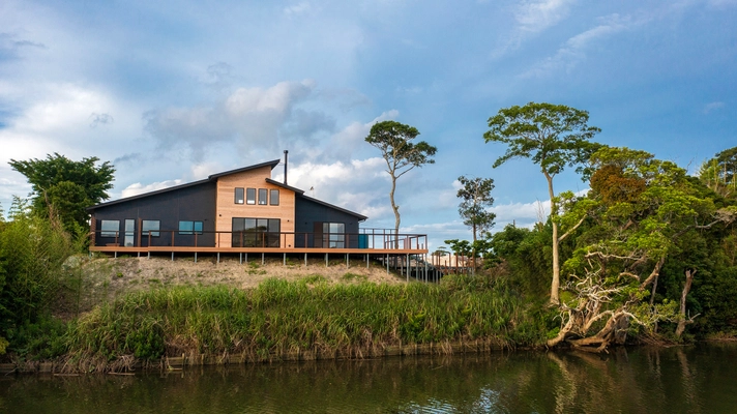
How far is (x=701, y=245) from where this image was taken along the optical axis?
22.0 meters

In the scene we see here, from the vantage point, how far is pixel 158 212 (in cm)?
2720

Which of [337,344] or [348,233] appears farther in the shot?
[348,233]

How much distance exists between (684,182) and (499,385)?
11.1 meters

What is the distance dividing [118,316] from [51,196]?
1996 cm

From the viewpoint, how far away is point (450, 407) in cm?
1224

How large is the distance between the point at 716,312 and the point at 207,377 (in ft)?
68.9

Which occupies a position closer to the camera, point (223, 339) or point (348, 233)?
point (223, 339)

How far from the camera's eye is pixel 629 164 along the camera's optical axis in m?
19.4

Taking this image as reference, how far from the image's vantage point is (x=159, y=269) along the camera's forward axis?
23.5 meters

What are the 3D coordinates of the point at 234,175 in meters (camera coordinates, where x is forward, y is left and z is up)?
(27.81, 7.07, 1.66)

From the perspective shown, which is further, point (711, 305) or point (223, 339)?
point (711, 305)

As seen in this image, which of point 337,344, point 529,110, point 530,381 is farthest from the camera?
point 529,110

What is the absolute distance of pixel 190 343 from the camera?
16.7 metres

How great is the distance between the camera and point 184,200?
27609 millimetres

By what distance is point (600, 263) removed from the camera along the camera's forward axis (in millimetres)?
19172

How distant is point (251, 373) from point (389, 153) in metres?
21.7

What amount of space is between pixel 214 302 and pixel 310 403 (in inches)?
297

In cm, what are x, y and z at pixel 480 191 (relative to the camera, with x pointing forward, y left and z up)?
(3844, -819, 109)

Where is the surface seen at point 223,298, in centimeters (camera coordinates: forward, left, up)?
(1888, 520, -328)

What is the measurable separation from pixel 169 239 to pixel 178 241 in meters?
0.47

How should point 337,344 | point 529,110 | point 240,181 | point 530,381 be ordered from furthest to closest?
1. point 240,181
2. point 529,110
3. point 337,344
4. point 530,381

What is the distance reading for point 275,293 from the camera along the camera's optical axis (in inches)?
776
